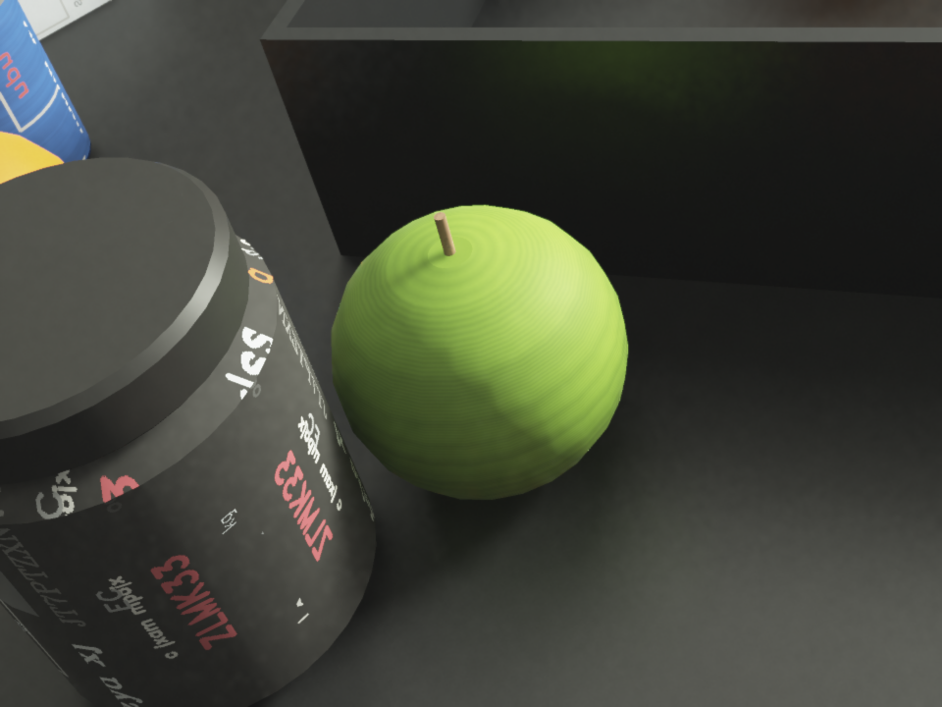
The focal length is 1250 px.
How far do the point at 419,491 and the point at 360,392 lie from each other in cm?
4.6

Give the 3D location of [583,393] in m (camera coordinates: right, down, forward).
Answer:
(0.024, 0.008, 0.263)

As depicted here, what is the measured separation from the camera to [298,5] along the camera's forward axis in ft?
1.065

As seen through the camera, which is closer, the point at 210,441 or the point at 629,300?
the point at 210,441

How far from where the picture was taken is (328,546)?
0.260 meters

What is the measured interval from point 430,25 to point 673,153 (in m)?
0.130

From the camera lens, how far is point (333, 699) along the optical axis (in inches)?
10.59

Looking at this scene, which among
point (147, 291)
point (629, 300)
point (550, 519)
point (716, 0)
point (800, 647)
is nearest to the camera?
point (147, 291)

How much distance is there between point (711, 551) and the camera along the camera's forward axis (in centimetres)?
27.5

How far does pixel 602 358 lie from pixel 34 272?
11.6 centimetres

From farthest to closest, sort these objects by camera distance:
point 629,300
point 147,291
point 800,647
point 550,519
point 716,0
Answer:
1. point 716,0
2. point 629,300
3. point 550,519
4. point 800,647
5. point 147,291

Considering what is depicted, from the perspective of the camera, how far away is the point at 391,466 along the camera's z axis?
277 mm

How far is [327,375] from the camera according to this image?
1.105 ft

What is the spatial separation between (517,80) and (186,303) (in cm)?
12.1

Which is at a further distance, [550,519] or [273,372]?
[550,519]

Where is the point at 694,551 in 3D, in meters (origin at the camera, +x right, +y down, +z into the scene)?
(0.049, 0.044, 0.276)

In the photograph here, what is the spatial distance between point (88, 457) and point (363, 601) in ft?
0.307

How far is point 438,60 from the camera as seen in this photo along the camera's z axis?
0.998 feet

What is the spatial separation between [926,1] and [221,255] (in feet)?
0.885

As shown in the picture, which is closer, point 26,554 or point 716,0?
point 26,554

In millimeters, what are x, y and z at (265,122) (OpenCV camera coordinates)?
(-70, -79, 427)

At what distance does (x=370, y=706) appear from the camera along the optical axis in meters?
0.266

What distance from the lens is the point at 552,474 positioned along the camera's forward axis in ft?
0.900
